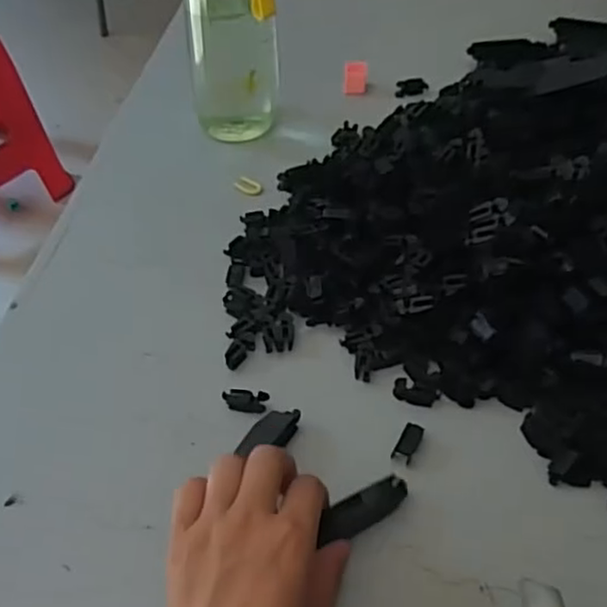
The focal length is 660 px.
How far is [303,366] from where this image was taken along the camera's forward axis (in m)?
0.45

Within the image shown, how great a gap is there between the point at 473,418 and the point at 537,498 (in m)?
0.06

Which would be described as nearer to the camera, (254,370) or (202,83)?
(254,370)

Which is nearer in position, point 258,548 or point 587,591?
point 258,548

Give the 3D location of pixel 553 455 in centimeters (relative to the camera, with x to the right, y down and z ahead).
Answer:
(14.9, 9.2, 40.0)

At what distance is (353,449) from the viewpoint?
1.340 ft

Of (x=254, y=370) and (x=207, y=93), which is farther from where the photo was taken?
(x=207, y=93)

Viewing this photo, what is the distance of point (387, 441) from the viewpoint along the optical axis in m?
0.41

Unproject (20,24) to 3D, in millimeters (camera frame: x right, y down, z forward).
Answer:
(-1004, -970, 2419)

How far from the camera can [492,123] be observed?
584mm

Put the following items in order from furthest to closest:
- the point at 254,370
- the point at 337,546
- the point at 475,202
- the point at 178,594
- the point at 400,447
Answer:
the point at 475,202 → the point at 254,370 → the point at 400,447 → the point at 337,546 → the point at 178,594

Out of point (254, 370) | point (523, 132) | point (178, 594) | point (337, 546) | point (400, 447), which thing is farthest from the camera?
point (523, 132)

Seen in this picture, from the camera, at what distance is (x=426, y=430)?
41.7 cm

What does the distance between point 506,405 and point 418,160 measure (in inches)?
8.68

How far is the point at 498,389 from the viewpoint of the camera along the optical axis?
1.414 ft

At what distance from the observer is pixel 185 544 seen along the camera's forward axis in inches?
12.15

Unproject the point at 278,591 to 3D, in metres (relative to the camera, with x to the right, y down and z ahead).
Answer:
(-0.011, 0.133, 0.289)

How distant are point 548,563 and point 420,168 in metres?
0.31

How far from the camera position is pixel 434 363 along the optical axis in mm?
441

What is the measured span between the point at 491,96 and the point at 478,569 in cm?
41.5

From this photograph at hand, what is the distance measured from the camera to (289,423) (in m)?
0.40

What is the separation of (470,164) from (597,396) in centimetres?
20.7

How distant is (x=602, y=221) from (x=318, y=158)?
0.23 m
